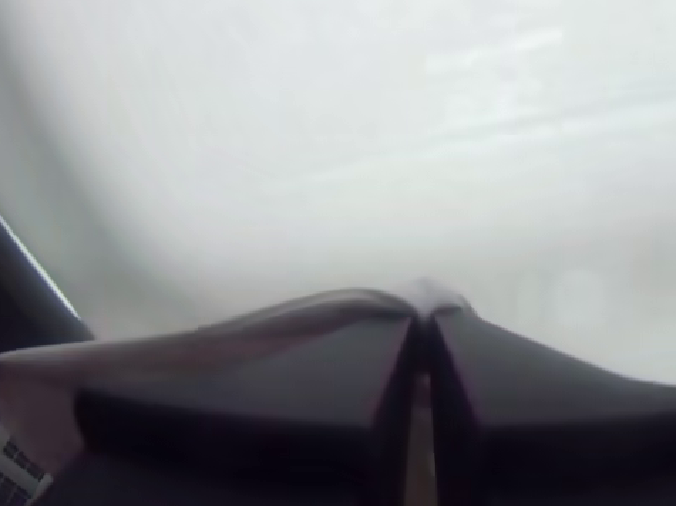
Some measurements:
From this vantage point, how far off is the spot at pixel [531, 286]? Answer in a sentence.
The spot at pixel [531, 286] sits about 51.9 cm away.
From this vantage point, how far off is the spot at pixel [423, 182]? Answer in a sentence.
The spot at pixel [423, 182] sits about 48.5 cm away.
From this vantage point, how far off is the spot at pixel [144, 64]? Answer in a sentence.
The spot at pixel [144, 64] sits about 51.2 cm away.
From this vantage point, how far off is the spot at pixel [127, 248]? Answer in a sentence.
The spot at pixel [127, 248] sits about 75.7 cm away.
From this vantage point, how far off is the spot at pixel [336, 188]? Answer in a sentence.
The spot at pixel [336, 188] sits about 53.0 cm away.
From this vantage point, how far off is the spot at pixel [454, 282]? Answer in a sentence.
The spot at pixel [454, 282] sits about 56.1 cm away.
